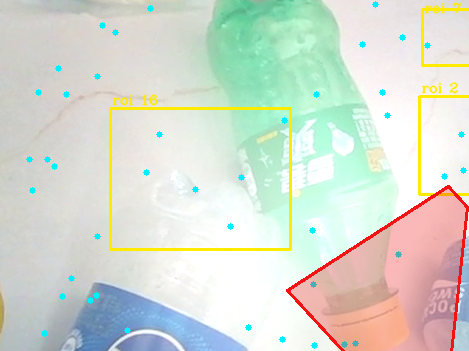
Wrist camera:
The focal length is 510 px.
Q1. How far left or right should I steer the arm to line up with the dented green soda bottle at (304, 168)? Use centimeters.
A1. 2.0 right

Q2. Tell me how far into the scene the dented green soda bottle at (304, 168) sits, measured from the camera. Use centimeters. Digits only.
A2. 19.3

